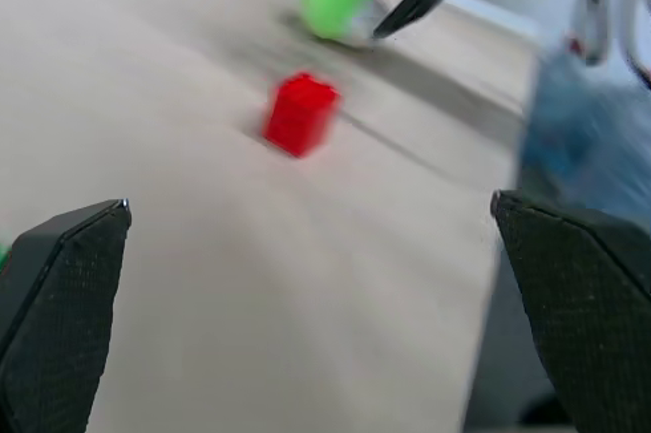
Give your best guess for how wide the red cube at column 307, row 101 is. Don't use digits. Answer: thirty-five millimetres
